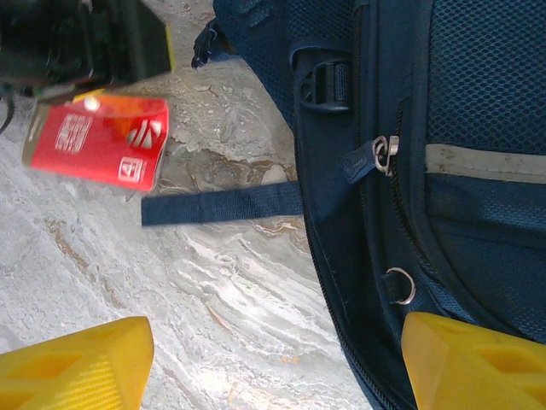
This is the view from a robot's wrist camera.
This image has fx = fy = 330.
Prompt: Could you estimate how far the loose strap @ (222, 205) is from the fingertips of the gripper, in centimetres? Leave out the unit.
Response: 17.3

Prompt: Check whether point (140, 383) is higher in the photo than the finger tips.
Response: no

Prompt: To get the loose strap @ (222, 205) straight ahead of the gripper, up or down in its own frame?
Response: down

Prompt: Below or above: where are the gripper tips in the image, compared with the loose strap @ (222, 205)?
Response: below

